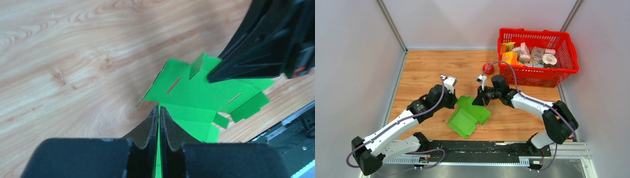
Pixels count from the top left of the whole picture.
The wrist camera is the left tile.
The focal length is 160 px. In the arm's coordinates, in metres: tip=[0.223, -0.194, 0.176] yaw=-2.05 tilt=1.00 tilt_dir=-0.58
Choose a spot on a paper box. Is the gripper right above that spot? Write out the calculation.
Paper box: at (201, 94)
Going straight down, the gripper lands at: (145, 107)
Offset right in the picture ≈ 0.076 m
Offset up in the picture ≈ 0.020 m
Picture right, in the arm's axes = (cos(yaw), sin(yaw)) = (cos(-2.05), sin(-2.05)) = (-0.461, -0.887)
Picture up, in the arm's axes = (-sin(yaw), cos(yaw)) = (0.887, -0.461)
Move = offset right × picture right + offset up × picture up = 0.076 × (-0.461, -0.887) + 0.020 × (0.887, -0.461) = (-0.017, -0.077) m
New position = tip + move = (0.223, -0.194) + (-0.017, -0.077) = (0.206, -0.271) m
Length of the move = √((-0.017)² + (-0.077)²) = 0.079 m
Lined up (within 0.02 m)? 0.079 ≥ 0.02, so no
